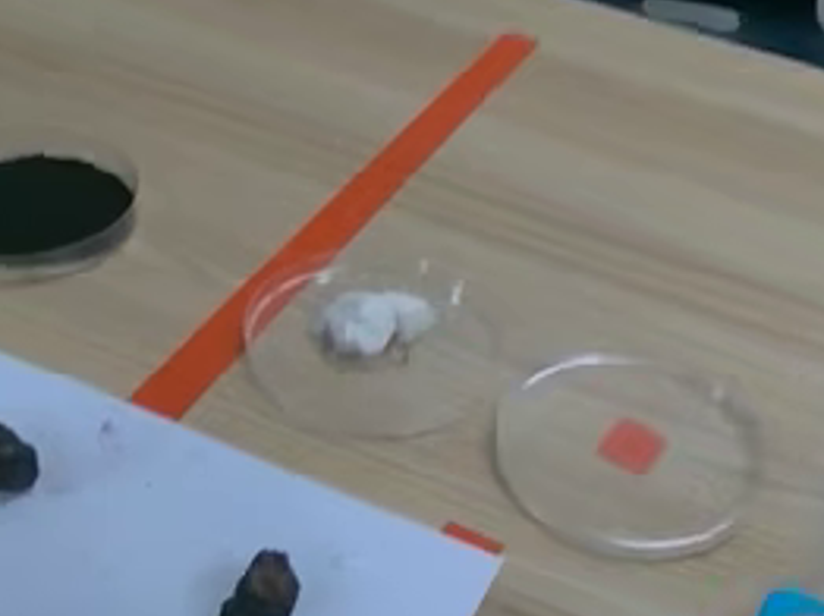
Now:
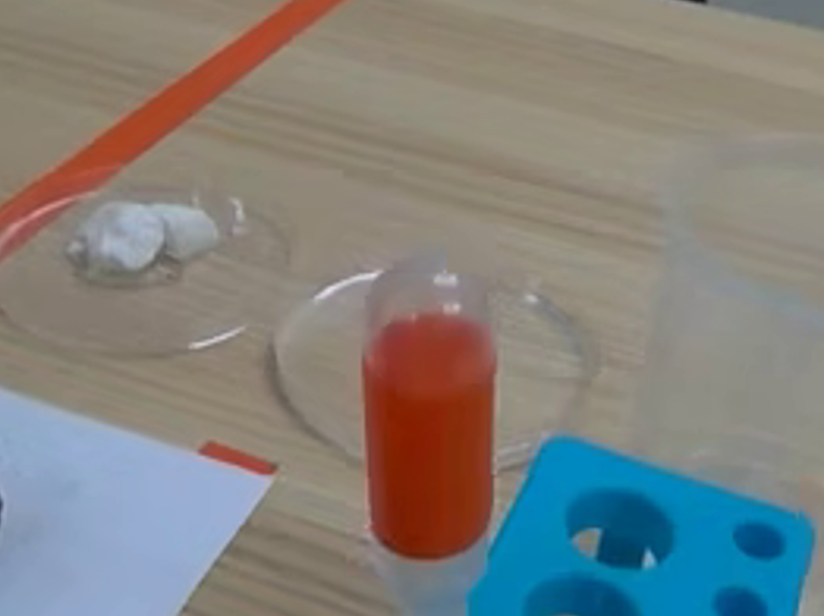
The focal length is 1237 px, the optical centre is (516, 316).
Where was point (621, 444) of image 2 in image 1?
[786, 538]
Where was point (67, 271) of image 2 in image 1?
[314, 351]
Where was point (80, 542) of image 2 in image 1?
[355, 610]
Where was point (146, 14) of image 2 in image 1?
[345, 78]
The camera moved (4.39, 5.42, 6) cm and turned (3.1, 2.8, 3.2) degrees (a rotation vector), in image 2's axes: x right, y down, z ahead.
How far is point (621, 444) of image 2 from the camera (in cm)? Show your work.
In image 1: (786, 538)
Lens distortion: small
Without the rotation = (786, 538) rotated by (-3.1, -2.8, -3.2) degrees = (740, 591)
Parallax in y = 591 − 444 = 147 px
Pixels from centre = 591 − 316 = 275 px
Depth = (focal length × move down − pixels from centre × move ahead) ÷ parallax = (1237 × 5.42 − 275 × 6) ÷ 147 = (6704.54 − 1650) ÷ 147 = 5054.54 ÷ 147 = 34.4 cm
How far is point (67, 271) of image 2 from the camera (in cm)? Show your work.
In image 1: (314, 351)
Lens distortion: small
Without the rotation = (314, 351) rotated by (-3.1, -2.8, -3.2) degrees = (255, 432)
Parallax in x = 255 − 67 = 188 px
Pixels from centre = 255 − 516 = -261 px
Depth = (focal length × move right − pixels from centre × move ahead) ÷ parallax = (1237 × 4.39 − (-261) × 6) ÷ 188 = (5430.43 − (-1566)) ÷ 188 = 6996.43 ÷ 188 = 37.2 cm
